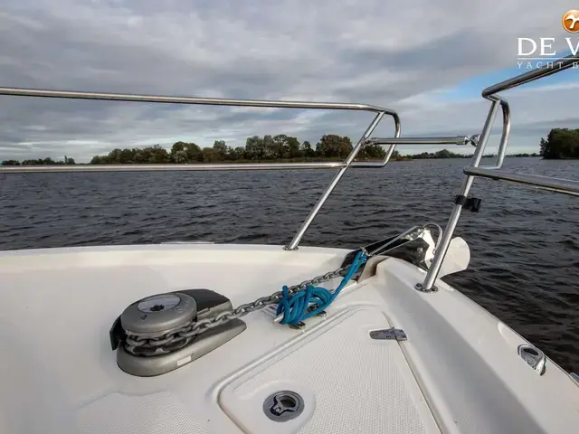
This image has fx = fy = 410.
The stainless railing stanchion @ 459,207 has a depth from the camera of 109 cm.
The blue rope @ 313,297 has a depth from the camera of 115 cm.
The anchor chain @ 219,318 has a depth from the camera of 102 cm.
